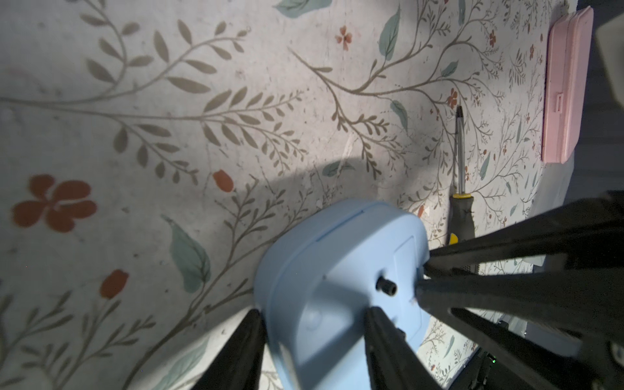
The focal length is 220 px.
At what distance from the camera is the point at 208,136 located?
83 mm

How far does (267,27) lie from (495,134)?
27.4cm

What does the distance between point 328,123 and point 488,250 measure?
99 mm

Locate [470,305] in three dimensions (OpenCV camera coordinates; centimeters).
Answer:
(6.9, 4.5, 9.4)

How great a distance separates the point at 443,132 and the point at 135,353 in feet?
0.74

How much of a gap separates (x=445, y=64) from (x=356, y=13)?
0.10 m

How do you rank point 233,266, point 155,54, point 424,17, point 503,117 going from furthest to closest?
point 503,117 → point 424,17 → point 233,266 → point 155,54

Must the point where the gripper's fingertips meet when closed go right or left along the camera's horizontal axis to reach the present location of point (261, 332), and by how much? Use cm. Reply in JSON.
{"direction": "left", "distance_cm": 2.0}

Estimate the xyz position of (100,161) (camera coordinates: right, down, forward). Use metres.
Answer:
(-0.065, -0.010, 0.067)

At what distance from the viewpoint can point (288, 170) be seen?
0.344ft

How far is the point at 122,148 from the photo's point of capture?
0.229 feet

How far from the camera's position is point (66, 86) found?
61 mm

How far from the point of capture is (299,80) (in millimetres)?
102

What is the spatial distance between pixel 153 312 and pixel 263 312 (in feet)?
0.13

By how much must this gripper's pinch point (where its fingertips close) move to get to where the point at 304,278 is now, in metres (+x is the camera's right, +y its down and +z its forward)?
(-0.003, -0.021, -0.013)

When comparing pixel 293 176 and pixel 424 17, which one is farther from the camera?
pixel 424 17

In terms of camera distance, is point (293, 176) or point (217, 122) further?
point (293, 176)

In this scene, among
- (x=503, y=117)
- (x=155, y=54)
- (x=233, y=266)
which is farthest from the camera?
(x=503, y=117)

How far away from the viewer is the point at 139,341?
0.08m

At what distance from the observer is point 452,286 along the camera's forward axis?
0.319 feet

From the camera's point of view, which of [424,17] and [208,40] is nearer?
[208,40]

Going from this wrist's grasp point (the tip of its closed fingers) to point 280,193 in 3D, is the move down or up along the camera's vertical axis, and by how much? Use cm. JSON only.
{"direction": "up", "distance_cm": 5.1}

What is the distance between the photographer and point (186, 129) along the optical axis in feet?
0.26

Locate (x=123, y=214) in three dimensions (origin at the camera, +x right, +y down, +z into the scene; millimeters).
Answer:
(-62, 6, 72)

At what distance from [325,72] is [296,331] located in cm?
10.8

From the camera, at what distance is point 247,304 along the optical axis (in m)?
0.10

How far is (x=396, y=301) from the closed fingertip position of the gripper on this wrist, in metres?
0.04
